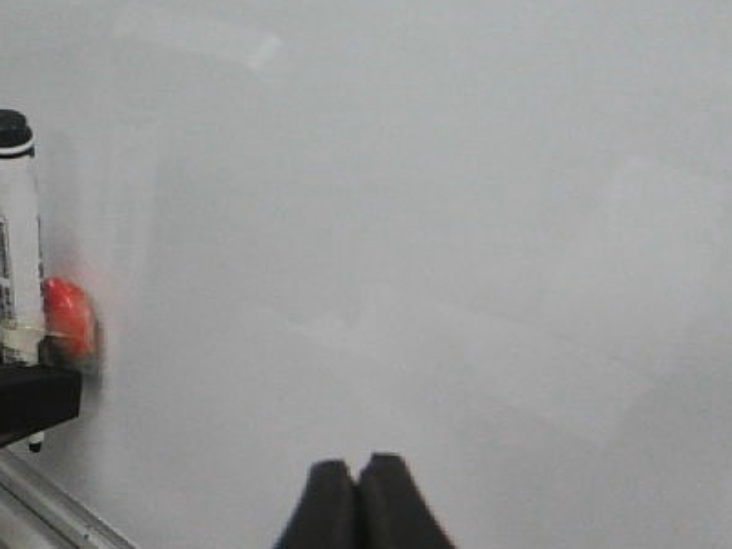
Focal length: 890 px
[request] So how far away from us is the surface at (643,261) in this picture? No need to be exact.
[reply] 19 cm.
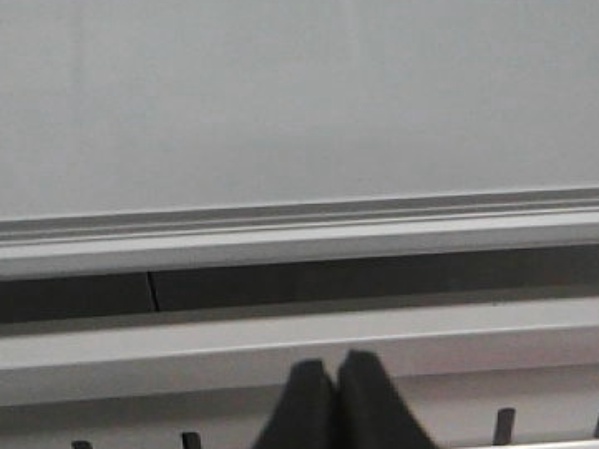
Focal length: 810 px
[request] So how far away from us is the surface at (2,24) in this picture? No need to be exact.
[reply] 22 cm.
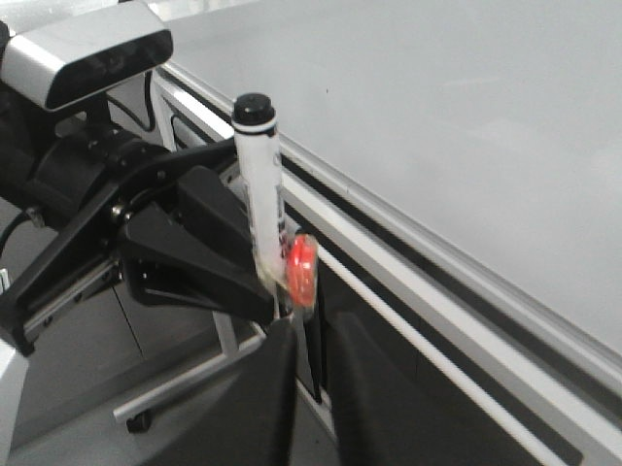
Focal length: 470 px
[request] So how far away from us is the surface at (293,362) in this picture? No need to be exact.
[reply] 9 cm.
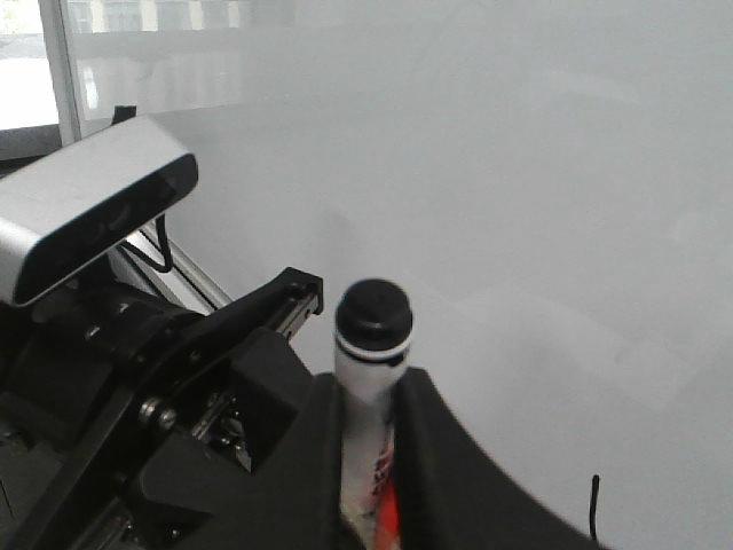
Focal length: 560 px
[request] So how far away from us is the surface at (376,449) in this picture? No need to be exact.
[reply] 12 cm.
